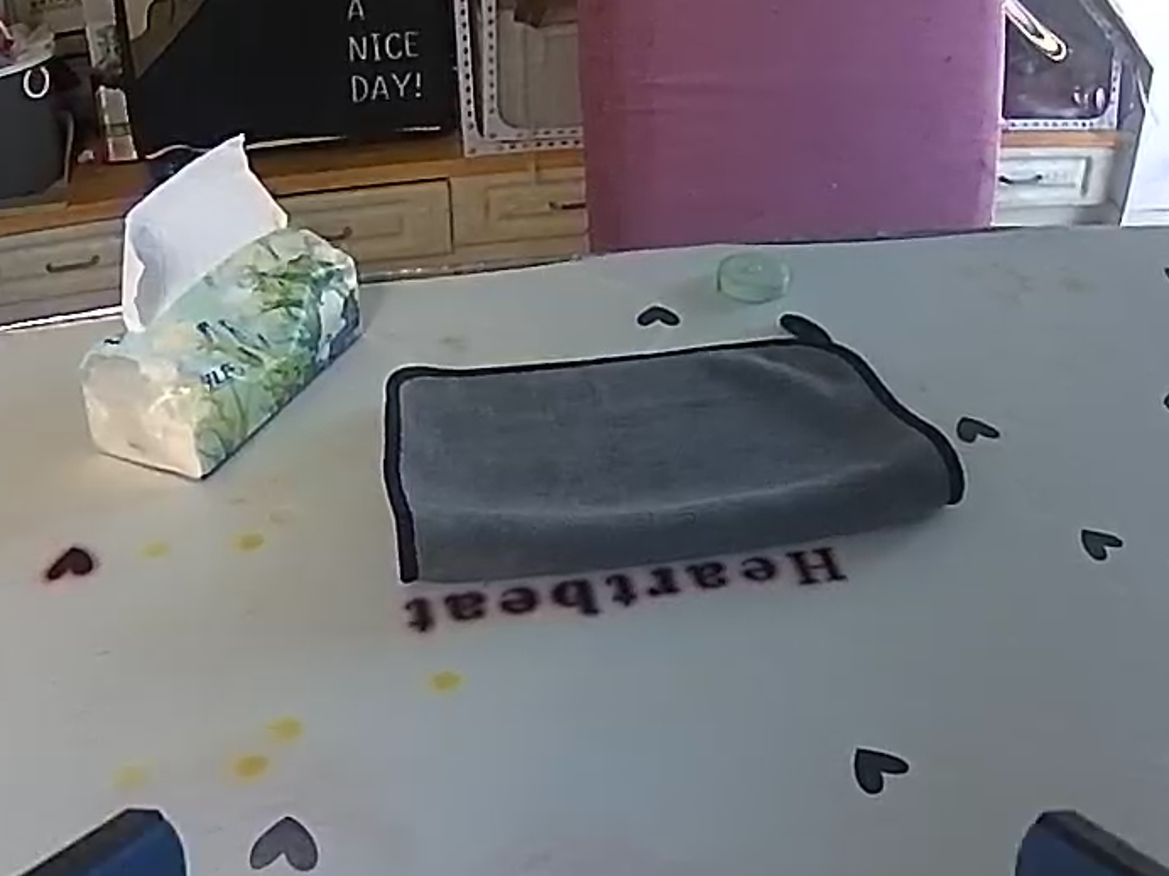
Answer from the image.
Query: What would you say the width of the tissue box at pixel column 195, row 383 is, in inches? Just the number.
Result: 3.6
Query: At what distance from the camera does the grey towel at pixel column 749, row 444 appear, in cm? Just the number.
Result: 71.3
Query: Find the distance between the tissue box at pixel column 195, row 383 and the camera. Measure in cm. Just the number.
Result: 66.9
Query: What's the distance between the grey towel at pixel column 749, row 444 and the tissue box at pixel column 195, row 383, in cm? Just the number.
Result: 31.3
